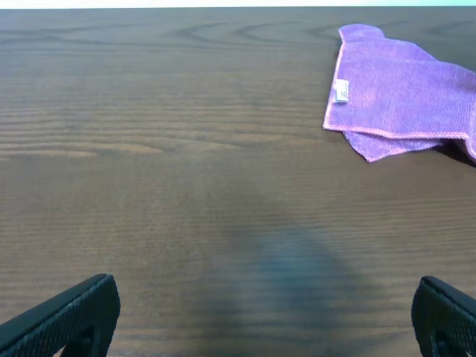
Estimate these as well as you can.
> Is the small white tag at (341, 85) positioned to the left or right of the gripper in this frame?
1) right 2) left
1
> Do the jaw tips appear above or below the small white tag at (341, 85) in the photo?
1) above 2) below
2
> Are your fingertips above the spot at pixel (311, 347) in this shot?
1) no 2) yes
2
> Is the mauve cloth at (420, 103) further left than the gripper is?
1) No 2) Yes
1
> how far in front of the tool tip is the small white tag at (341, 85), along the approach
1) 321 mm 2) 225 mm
1
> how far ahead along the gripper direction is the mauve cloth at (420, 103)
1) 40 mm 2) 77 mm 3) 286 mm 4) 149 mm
3
